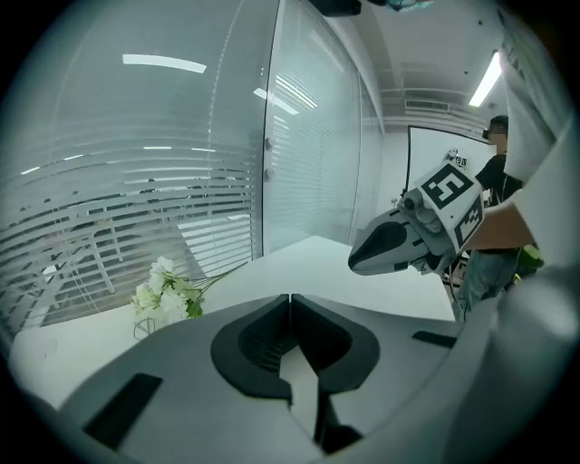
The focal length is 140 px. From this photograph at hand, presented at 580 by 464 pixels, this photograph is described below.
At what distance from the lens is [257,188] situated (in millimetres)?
407

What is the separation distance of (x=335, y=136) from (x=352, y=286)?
0.83 m

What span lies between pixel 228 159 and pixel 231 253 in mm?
260

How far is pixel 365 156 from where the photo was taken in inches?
51.47

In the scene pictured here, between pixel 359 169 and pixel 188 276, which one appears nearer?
pixel 188 276

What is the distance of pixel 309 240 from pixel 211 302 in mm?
449

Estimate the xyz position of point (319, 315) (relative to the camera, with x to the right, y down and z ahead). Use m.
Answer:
(0.016, 0.048, 0.069)

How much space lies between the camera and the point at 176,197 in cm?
24.5

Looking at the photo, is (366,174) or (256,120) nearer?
(256,120)

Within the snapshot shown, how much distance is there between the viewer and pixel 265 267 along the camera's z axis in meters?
0.38

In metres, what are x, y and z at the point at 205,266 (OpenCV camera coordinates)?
(-0.222, 0.095, 0.317)

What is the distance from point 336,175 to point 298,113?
46.6 centimetres

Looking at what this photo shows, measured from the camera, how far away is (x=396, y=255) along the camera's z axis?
0.14 m

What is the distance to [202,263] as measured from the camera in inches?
12.26

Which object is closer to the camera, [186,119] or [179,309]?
[179,309]

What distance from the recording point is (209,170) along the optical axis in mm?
289

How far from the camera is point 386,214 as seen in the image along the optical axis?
18.4 centimetres

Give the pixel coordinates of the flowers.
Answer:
[161,292]
